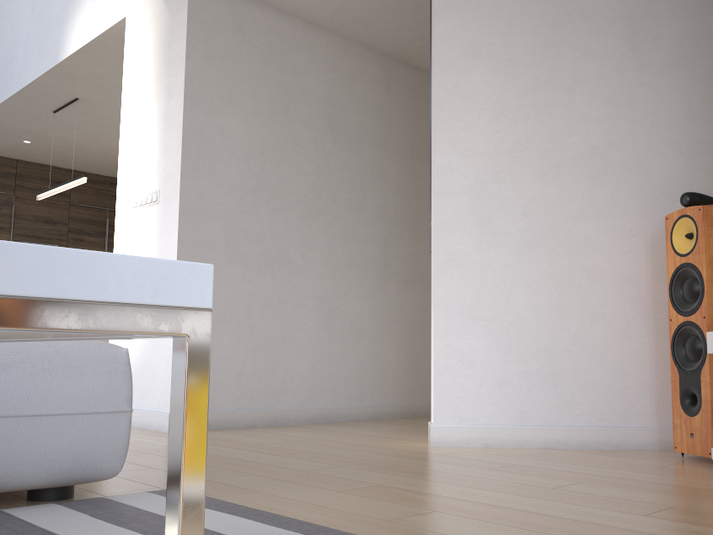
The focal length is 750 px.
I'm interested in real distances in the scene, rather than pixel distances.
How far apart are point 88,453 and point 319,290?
2.73 meters

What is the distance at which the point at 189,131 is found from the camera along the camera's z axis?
4065 mm

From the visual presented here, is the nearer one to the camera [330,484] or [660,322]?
[330,484]

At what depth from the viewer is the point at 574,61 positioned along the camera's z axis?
11.6ft

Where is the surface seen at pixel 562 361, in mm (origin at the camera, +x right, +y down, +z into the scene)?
(931, 423, 3369)

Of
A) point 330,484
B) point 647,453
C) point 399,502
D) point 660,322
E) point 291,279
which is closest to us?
point 399,502

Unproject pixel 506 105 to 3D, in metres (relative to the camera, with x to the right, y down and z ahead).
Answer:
(0.71, -0.76, 3.52)

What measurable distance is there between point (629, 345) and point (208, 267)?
3151 mm

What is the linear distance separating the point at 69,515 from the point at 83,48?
422cm

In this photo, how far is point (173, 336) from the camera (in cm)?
53

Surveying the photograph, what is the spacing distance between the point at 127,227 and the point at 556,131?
2484mm

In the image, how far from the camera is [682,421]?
3.01 metres

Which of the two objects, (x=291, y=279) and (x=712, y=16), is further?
(x=291, y=279)

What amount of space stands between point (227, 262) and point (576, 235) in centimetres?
188

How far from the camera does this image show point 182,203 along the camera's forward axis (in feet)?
13.1

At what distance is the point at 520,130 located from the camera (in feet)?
11.5

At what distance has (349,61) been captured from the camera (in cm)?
495

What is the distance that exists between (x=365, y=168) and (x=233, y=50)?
1179 mm

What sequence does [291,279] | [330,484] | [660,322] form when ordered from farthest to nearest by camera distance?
[291,279], [660,322], [330,484]

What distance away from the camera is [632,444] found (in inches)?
130

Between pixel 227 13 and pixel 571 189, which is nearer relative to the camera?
pixel 571 189

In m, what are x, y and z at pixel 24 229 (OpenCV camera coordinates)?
(-3.59, -0.41, 8.12)

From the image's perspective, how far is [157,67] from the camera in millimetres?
4317
